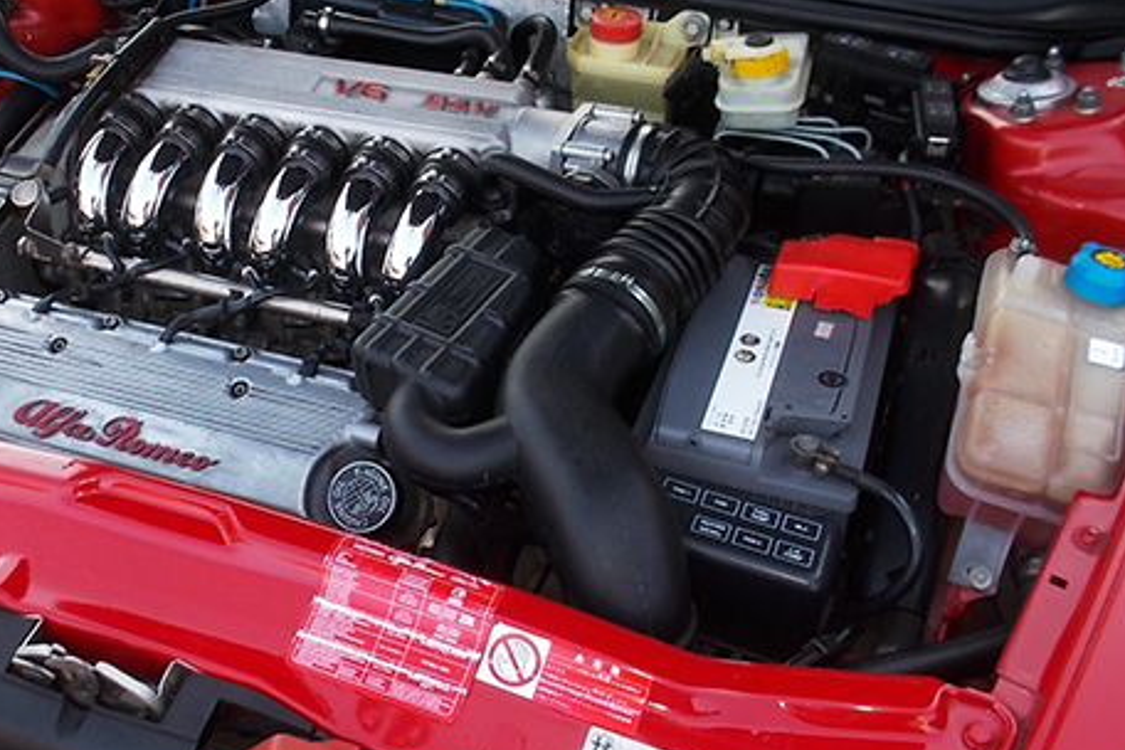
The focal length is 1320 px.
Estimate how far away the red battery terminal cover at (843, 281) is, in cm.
116.7
